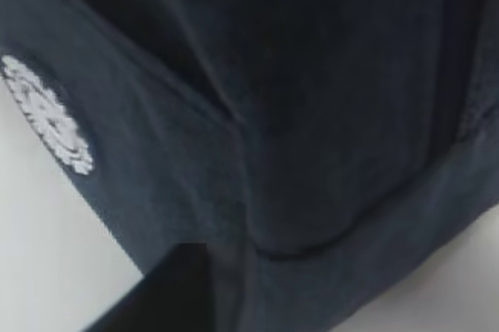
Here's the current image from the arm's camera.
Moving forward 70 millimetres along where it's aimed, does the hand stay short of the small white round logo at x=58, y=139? No.
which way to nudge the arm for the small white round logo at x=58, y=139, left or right Going by the photo, left.
